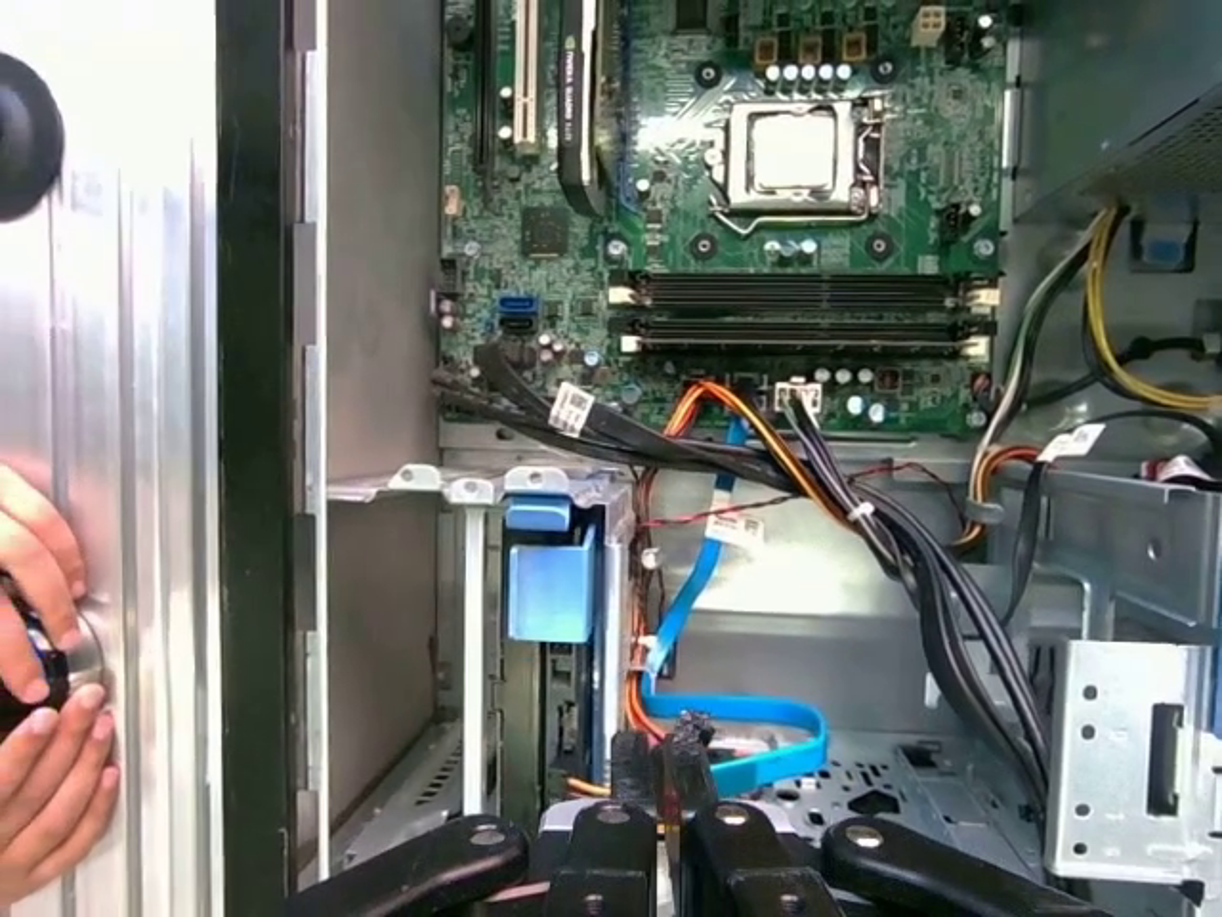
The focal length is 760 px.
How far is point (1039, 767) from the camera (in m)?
0.223
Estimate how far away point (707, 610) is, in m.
0.360
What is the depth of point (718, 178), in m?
0.329
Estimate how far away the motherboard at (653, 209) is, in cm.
33.0
